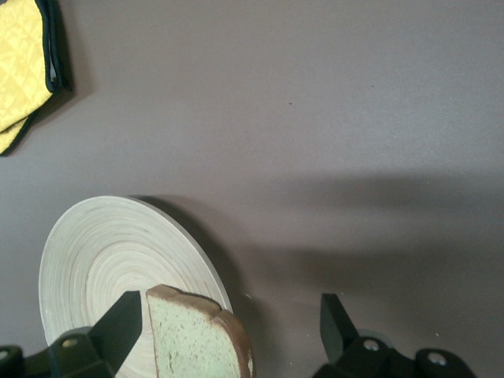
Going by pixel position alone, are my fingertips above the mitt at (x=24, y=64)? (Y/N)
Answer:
N.
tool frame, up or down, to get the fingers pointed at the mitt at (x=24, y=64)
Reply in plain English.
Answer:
For pointing at the mitt at (x=24, y=64), the required vertical shift in the gripper's own frame is up.
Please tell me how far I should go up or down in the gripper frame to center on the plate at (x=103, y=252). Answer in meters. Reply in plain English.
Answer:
The gripper's vertical error to the plate at (x=103, y=252), expressed in its own frame, is 0.045 m down.
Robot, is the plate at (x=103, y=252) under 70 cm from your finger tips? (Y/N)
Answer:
Y
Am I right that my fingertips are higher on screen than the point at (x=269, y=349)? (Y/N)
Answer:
Y.
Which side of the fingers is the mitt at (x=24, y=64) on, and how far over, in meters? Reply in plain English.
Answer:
With respect to the gripper tips, the lateral displacement of the mitt at (x=24, y=64) is 0.293 m left.
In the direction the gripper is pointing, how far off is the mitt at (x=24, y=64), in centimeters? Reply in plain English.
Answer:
Projected onto the approach axis, the distance from the fingertips to the mitt at (x=24, y=64) comes to 26.6 cm.
